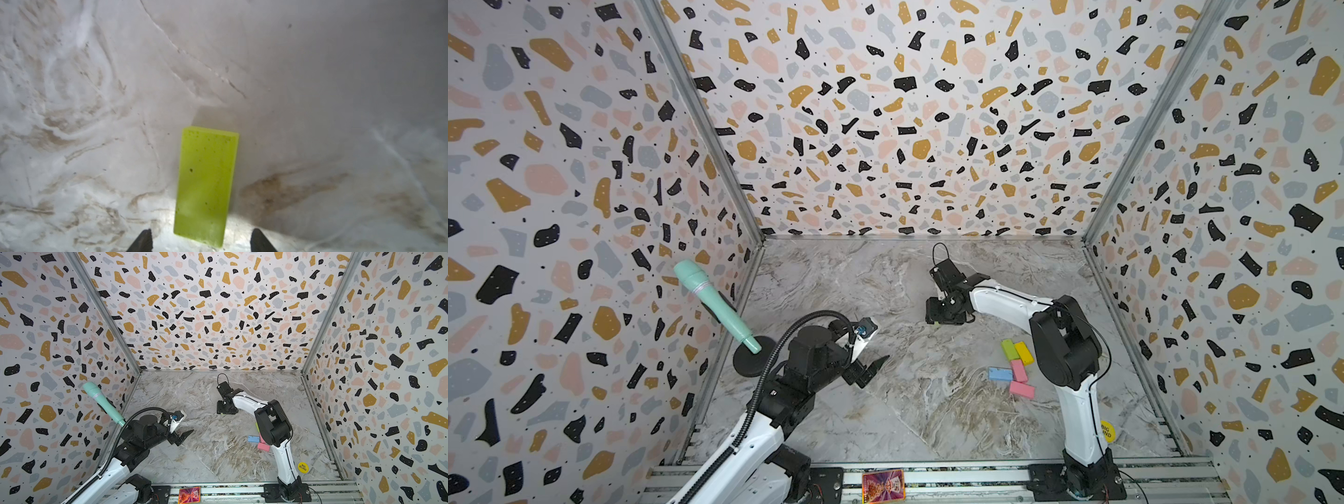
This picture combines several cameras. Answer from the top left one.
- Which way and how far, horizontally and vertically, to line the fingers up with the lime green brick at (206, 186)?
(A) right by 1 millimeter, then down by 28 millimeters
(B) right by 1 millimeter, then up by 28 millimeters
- B
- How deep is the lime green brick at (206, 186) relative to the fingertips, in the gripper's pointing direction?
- 8 millimeters
